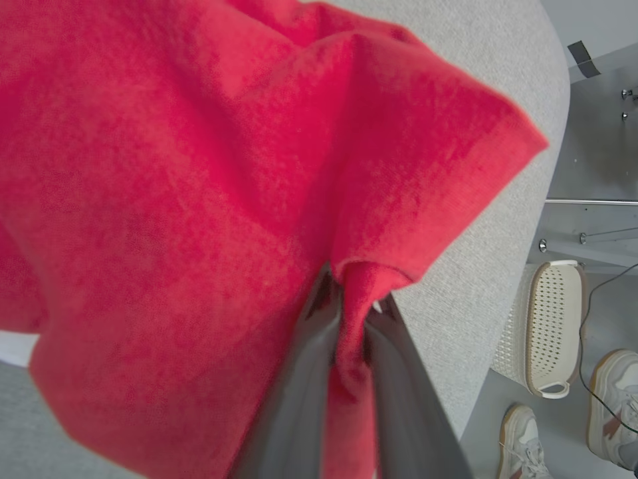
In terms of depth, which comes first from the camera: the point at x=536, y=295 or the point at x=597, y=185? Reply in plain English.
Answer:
Looking at the point at x=536, y=295 and the point at x=597, y=185, what sits nearer the lens is the point at x=536, y=295.
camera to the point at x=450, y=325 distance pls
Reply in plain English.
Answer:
Measured from the camera, the point at x=450, y=325 is 9.0 inches away.
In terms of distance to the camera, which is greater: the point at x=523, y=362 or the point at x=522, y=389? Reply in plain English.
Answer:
As for the point at x=523, y=362 and the point at x=522, y=389, the farther away is the point at x=522, y=389.
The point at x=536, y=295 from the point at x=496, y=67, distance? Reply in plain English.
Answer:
The point at x=536, y=295 and the point at x=496, y=67 are 23.9 inches apart.
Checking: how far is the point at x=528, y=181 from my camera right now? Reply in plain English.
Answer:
The point at x=528, y=181 is at a depth of 10.5 inches.
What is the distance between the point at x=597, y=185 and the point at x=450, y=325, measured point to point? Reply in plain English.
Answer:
From the point at x=597, y=185 to the point at x=450, y=325 it is 47.7 inches.
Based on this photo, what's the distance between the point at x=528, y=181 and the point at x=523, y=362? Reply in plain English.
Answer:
The vector from the point at x=528, y=181 to the point at x=523, y=362 has a length of 22.5 inches.
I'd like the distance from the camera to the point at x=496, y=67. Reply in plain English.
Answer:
The z-distance from the camera to the point at x=496, y=67 is 9.3 inches.
